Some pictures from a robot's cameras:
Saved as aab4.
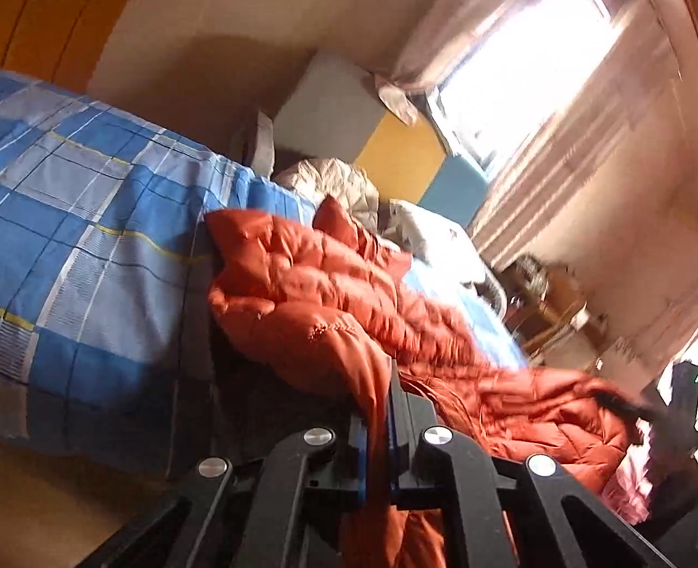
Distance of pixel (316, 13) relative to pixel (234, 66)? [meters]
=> 0.42
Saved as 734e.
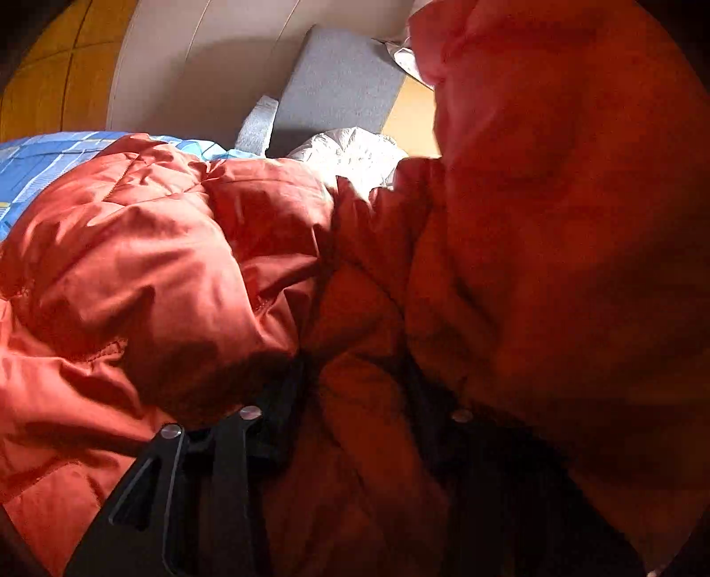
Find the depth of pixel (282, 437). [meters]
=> 0.06
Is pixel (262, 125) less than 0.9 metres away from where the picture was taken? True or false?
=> true
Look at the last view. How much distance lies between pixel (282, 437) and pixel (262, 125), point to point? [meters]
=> 0.58
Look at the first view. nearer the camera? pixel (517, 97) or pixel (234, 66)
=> pixel (234, 66)
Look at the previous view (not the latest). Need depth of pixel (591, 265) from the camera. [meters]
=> 2.53
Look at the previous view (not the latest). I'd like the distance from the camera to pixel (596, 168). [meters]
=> 1.68
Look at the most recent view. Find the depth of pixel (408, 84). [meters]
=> 0.75
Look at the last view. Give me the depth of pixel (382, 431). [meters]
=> 0.08
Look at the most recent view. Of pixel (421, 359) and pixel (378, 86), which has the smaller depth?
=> pixel (421, 359)
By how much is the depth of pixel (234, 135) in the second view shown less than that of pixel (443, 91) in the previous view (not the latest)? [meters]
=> 0.48
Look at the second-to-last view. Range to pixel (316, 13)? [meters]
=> 1.11
